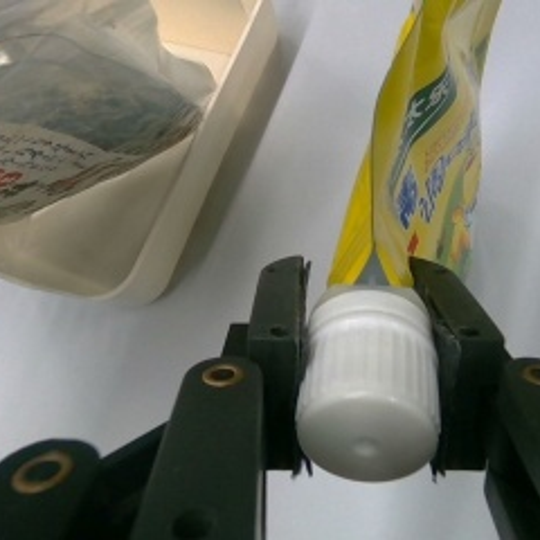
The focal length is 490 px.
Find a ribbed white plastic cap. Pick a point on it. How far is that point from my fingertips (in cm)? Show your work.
Where the fingertips would meet: pixel (346, 297), depth ~ 11.2 cm
Ribbed white plastic cap: pixel (370, 376), depth ~ 7.5 cm
Forward = object depth - fingertip depth = 7.5 - 11.2 = -3.7 cm
Right of the fingertips ~ 0.0 cm
Down from the fingertips ~ 1.0 cm
Straight-line distance = sqrt(forward**2 + right**2 + down**2) = sqrt((-3.7)**2 + 0.0**2 + 1.0**2) = 3.8 cm
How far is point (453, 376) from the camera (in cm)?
7.8
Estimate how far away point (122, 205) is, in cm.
31.8
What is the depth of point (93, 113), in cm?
16.6
